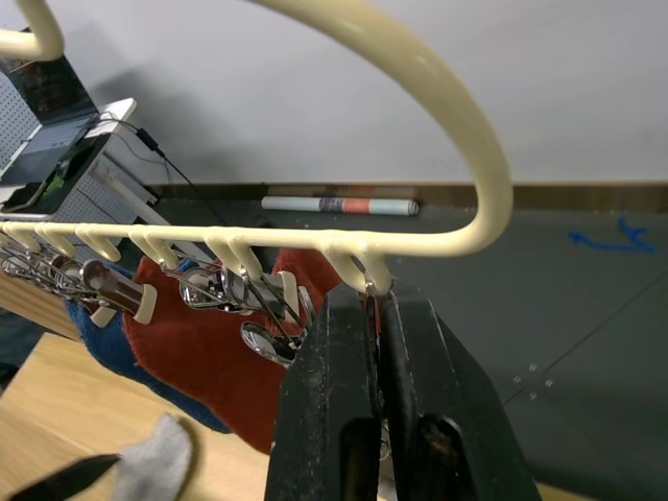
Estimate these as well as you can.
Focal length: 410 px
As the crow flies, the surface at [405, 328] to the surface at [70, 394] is 54 centimetres.
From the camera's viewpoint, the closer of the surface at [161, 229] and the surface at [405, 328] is the surface at [405, 328].
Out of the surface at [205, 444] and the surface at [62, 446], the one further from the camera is the surface at [62, 446].
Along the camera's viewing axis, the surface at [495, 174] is 7 centimetres out.
